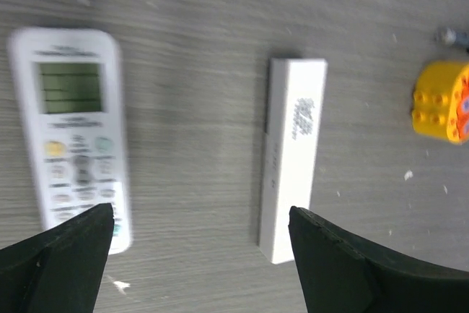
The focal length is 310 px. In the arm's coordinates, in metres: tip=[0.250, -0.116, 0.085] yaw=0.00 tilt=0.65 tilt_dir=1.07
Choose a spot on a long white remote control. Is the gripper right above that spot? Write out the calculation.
Long white remote control: pixel (64, 59)
Spot straight below the gripper: (164, 170)
Gap right in the picture ≈ -0.053 m
Gap up in the picture ≈ 0.070 m
Picture right, in the arm's axes = (cos(yaw), sin(yaw)) = (cos(0.00), sin(0.00)) = (1.000, 0.000)
Picture up, in the arm's axes = (-sin(yaw), cos(yaw)) = (0.000, 1.000)
Move = gap right * picture right + gap up * picture up = -0.053 * (1.000, 0.000) + 0.070 * (0.000, 1.000) = (-0.053, 0.070) m
Goal = tip + move = (0.250, -0.116) + (-0.053, 0.070) = (0.197, -0.046) m
Length of the move = sqrt((-0.053)^2 + 0.070^2) = 0.088 m
Lined up (within 0.02 m)? 0.088 >= 0.02, so no
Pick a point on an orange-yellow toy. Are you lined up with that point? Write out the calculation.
Orange-yellow toy: pixel (451, 90)
Spot straight below the gripper: (164, 170)
Gap right in the picture ≈ 0.218 m
Gap up in the picture ≈ 0.051 m
Picture right, in the arm's axes = (cos(yaw), sin(yaw)) = (cos(0.00), sin(0.00)) = (1.000, 0.000)
Picture up, in the arm's axes = (-sin(yaw), cos(yaw)) = (0.000, 1.000)
Move = gap right * picture right + gap up * picture up = 0.218 * (1.000, 0.000) + 0.051 * (0.000, 1.000) = (0.218, 0.051) m
Goal = tip + move = (0.250, -0.116) + (0.218, 0.051) = (0.468, -0.065) m
Length of the move = sqrt(0.218^2 + 0.051^2) = 0.224 m
Lined up (within 0.02 m)? 0.224 >= 0.02, so no
